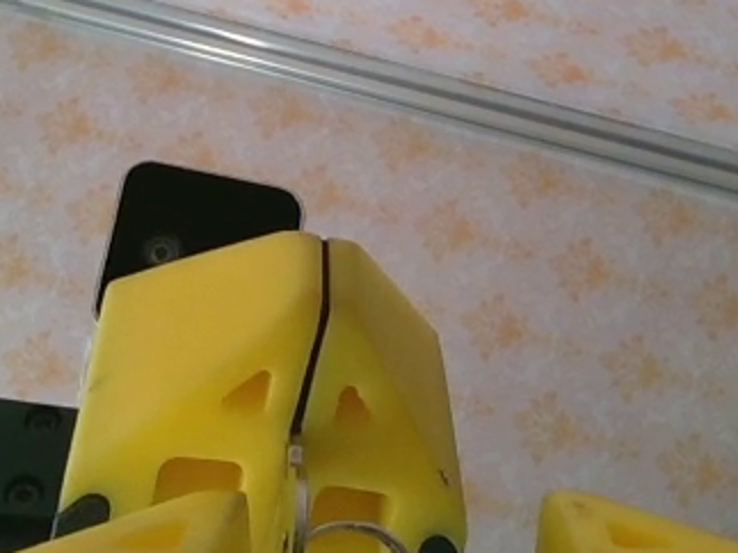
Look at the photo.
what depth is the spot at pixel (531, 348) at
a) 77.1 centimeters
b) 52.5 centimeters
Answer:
a
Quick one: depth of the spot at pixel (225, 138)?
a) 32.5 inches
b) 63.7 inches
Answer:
a
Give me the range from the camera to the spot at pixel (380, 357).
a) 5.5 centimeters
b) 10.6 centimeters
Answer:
b
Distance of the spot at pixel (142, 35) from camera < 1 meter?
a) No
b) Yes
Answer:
b
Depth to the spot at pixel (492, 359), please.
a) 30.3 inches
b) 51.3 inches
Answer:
a
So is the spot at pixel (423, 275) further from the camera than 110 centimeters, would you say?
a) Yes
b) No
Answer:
b
